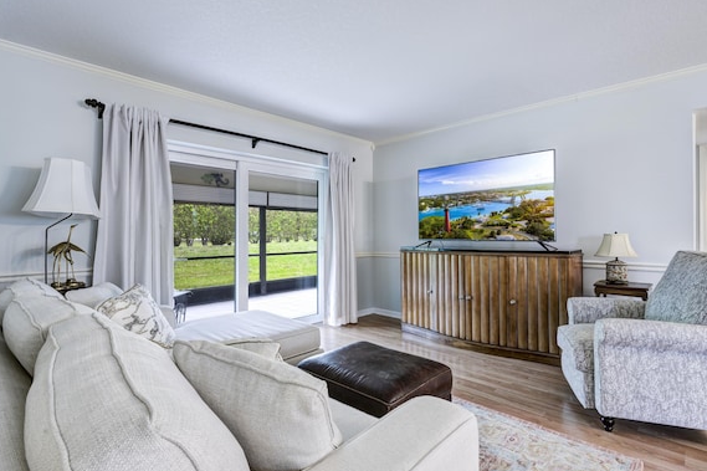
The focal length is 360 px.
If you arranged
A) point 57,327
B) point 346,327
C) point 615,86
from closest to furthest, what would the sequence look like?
point 57,327, point 615,86, point 346,327

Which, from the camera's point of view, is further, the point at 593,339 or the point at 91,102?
the point at 91,102

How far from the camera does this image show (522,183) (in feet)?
11.4

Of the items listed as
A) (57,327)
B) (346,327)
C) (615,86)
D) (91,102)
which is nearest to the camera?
(57,327)

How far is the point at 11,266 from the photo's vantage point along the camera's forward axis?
2.35 meters

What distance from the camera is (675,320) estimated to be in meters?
1.99

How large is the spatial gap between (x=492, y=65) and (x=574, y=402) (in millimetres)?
2416

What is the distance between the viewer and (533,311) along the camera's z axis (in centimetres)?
309

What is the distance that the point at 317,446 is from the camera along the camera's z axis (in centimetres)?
70

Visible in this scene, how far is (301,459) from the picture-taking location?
688 mm

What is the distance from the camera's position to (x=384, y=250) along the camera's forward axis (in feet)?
15.9

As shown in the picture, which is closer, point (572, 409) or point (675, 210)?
point (572, 409)

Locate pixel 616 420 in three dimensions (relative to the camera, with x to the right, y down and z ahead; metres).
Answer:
(1.53, 1.08, 2.09)

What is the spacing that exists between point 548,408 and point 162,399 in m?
2.44

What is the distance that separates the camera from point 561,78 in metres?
2.95

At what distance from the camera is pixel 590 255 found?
3.26 m

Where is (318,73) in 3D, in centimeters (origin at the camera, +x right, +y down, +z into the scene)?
(-27, -127, 281)

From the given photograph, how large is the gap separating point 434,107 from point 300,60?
1.54m

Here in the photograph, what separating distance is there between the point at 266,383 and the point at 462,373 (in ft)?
8.16

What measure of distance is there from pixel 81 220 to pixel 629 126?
14.6 ft

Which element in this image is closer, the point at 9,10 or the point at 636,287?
the point at 9,10

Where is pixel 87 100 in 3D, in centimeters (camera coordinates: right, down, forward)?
(-195, -99, 260)

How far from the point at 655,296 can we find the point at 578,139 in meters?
1.66
